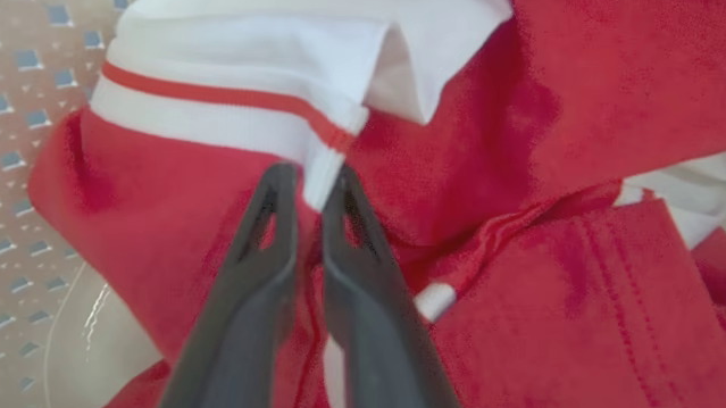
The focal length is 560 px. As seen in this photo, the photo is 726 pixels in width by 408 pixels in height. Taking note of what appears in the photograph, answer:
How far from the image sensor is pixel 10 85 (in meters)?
0.107

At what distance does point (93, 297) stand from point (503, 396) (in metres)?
0.130

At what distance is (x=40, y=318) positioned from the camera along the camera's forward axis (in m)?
0.157

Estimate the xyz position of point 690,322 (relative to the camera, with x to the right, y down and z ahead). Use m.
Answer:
(0.068, 0.024, 0.126)

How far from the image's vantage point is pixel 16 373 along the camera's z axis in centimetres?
15.0

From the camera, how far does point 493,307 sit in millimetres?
134

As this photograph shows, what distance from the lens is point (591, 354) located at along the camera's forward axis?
0.128 meters

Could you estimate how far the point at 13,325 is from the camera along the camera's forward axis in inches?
5.71

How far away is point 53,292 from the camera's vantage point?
0.160 metres

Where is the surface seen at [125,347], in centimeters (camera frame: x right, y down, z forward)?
(-8.3, 5.0, 19.0)

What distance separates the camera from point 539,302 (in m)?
0.133

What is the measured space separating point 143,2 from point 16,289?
86 mm

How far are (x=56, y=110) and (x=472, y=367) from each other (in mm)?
114

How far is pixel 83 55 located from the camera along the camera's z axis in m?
0.121

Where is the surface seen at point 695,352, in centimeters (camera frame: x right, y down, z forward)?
(6.7, 3.0, 12.4)
